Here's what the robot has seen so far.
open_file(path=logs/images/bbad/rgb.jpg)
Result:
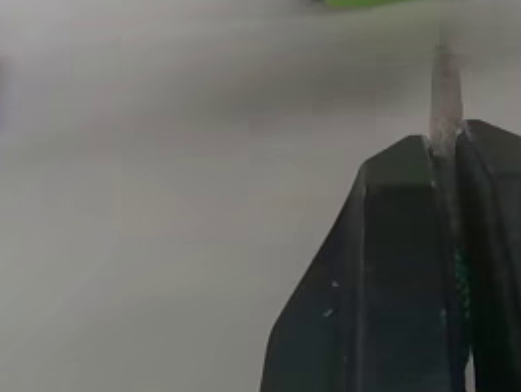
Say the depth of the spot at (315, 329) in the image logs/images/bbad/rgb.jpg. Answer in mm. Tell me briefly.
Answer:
Somewhere near 69mm.
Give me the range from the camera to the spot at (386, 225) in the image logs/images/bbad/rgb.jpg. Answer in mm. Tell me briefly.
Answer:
Maybe 74mm.
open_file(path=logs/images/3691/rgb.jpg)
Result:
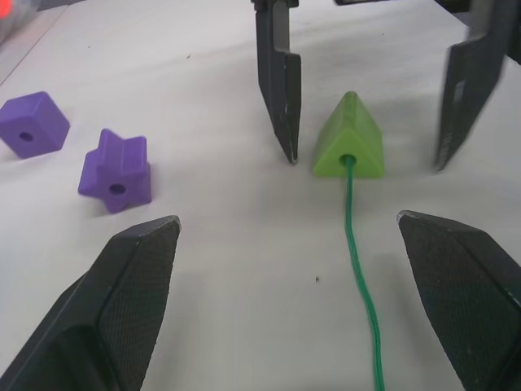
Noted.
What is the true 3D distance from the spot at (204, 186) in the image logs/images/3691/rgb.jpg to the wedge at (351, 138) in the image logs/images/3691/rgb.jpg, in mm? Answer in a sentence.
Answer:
It comes to 74mm.
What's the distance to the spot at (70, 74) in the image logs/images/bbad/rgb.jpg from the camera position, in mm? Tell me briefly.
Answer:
About 192mm.
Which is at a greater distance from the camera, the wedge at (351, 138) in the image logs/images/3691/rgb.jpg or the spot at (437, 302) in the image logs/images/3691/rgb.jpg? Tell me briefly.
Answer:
The wedge at (351, 138) in the image logs/images/3691/rgb.jpg.
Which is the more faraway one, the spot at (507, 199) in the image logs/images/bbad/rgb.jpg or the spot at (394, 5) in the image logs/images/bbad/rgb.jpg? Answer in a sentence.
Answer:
The more distant is the spot at (394, 5) in the image logs/images/bbad/rgb.jpg.
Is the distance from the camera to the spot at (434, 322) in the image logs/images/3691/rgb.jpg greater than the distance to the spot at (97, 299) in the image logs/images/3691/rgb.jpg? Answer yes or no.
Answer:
yes
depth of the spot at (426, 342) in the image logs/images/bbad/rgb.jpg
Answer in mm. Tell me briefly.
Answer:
Around 63mm.
